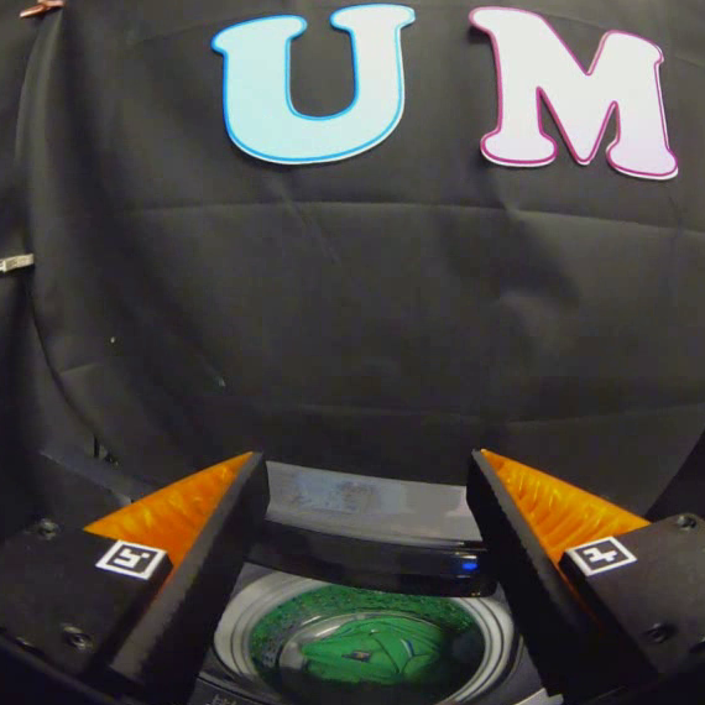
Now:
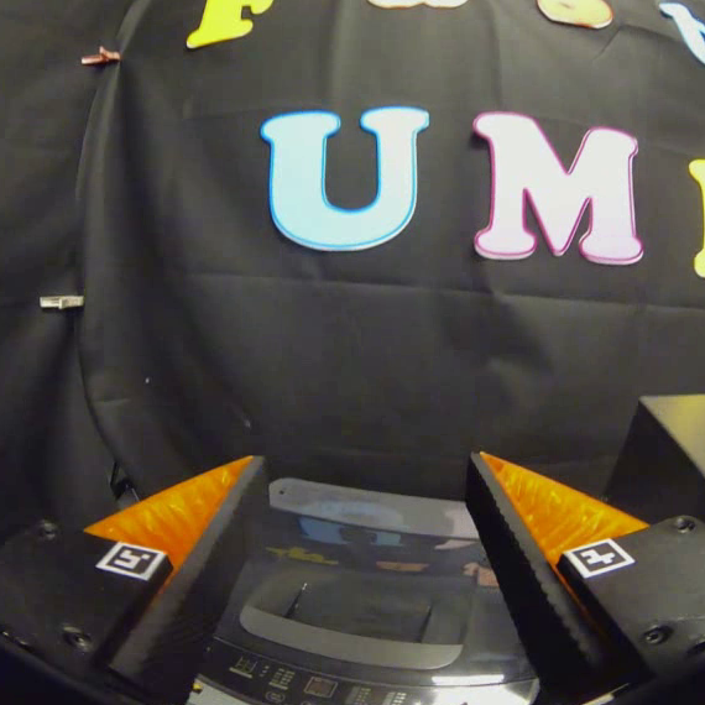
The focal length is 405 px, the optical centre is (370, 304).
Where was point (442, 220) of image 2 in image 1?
[437, 125]
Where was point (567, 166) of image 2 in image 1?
[585, 66]
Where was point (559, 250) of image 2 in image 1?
[584, 159]
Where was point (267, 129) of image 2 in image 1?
[220, 40]
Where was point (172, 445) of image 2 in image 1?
[145, 410]
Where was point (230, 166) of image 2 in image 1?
[180, 86]
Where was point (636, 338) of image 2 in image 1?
[672, 268]
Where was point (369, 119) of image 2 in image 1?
[341, 17]
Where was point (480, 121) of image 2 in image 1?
[477, 15]
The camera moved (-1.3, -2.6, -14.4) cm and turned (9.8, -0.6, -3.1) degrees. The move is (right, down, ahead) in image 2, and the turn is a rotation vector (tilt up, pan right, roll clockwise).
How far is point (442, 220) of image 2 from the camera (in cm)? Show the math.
Match in image 1: (437, 125)
Lens distortion: too large to triangulate
Estimated depth ≈ 72.9 cm
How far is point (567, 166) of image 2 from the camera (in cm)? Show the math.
Match in image 1: (585, 66)
Lens distortion: too large to triangulate
Estimated depth ≈ 67.9 cm
